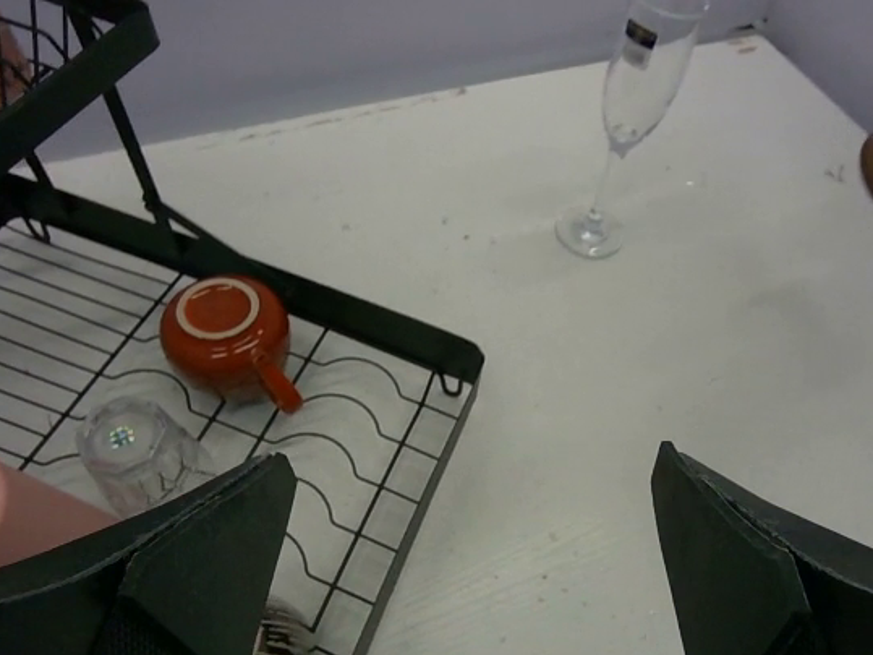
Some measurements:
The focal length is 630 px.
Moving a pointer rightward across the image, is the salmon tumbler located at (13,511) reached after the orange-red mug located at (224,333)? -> no
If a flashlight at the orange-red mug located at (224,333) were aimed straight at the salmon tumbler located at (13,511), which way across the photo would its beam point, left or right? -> left
